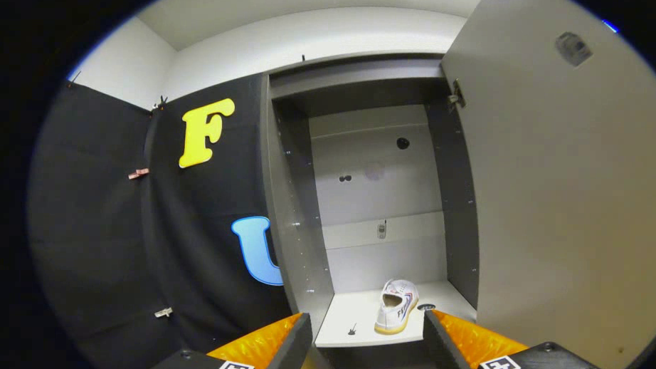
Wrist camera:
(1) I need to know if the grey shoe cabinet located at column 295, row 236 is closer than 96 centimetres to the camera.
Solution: yes
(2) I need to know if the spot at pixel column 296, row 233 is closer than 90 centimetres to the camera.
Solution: yes
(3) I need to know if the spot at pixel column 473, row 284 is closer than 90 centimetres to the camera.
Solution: yes
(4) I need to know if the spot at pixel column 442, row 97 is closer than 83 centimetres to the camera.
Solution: yes
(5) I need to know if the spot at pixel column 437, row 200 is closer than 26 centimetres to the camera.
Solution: no
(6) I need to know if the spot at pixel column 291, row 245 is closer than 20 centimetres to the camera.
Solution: no
